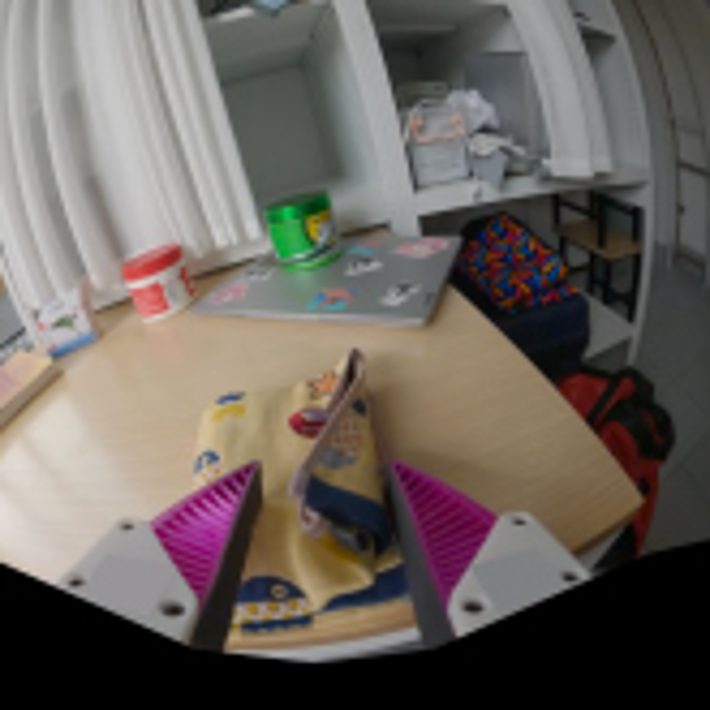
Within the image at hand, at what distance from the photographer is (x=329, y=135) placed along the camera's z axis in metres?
0.968

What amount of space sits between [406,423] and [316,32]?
0.843 metres

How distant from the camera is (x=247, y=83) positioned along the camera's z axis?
0.929m

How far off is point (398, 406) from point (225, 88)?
1.168 m

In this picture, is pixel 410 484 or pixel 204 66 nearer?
pixel 410 484

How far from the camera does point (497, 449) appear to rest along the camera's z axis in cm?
21.3

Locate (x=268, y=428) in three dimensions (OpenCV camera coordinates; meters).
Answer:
(-0.053, 0.046, 0.229)

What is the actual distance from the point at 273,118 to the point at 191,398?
3.498 feet

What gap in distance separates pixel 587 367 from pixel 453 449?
0.945 meters

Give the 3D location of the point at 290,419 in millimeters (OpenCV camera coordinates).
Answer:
(-40, 41, 231)

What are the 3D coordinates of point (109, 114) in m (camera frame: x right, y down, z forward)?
(-0.393, -0.389, 0.419)

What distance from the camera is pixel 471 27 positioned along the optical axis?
0.635 m

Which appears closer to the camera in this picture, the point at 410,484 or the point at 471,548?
the point at 471,548

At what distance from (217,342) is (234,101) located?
98.5 centimetres

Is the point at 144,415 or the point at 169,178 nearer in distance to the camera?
the point at 144,415

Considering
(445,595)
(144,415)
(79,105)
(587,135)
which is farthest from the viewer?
(587,135)

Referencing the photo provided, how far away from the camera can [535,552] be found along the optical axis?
0.270 feet

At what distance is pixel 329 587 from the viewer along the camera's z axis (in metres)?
0.134

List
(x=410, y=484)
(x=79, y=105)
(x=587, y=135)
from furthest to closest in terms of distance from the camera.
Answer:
(x=587, y=135) > (x=79, y=105) > (x=410, y=484)

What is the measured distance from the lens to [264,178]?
1.112 meters

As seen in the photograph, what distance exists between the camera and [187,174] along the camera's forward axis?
480mm

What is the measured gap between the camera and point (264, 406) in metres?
0.245

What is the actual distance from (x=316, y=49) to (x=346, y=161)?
1.018 ft
